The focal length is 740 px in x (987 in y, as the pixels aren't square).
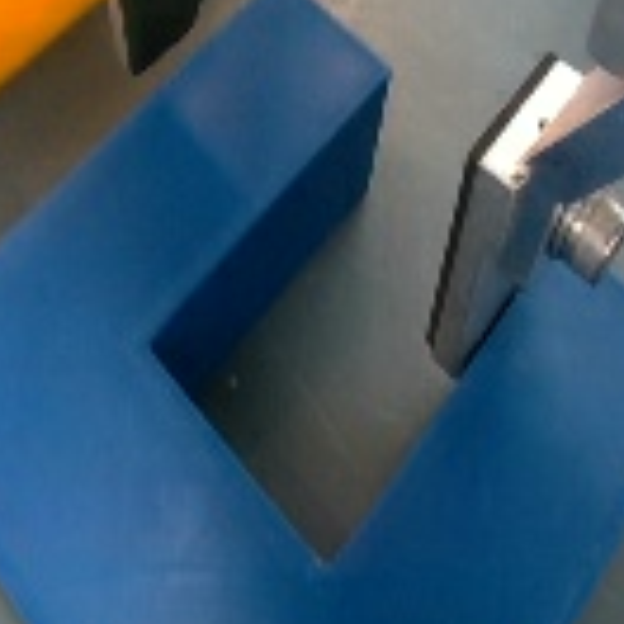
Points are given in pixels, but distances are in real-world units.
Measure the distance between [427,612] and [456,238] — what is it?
4.7 cm

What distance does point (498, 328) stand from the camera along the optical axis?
0.133 meters

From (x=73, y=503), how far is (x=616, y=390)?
8.8 centimetres

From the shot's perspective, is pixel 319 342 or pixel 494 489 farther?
pixel 319 342

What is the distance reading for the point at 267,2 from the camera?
15.2 cm

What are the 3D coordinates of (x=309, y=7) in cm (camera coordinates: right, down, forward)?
(-0.1, -4.7, 15.2)

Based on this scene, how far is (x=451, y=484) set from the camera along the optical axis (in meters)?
0.116

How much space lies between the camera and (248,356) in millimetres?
155

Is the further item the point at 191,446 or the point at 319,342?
the point at 319,342

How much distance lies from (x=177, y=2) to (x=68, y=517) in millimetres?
85

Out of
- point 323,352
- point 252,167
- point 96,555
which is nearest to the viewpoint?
point 96,555

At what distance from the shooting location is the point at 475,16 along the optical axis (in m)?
0.198

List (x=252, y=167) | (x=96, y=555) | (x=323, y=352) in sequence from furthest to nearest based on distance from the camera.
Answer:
1. (x=323, y=352)
2. (x=252, y=167)
3. (x=96, y=555)

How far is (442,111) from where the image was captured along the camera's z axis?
7.26 inches

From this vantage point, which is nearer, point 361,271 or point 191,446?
point 191,446

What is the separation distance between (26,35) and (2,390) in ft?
0.286

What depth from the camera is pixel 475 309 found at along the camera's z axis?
13.2 centimetres

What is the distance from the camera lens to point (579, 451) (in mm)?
120

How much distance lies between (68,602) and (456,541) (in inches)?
2.27

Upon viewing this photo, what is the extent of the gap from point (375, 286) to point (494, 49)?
0.064 metres

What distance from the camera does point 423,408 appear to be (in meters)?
0.154

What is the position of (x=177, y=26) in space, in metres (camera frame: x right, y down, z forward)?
(-0.029, -0.046, 0.155)

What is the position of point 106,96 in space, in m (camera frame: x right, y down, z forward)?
(-0.051, -0.040, 0.178)
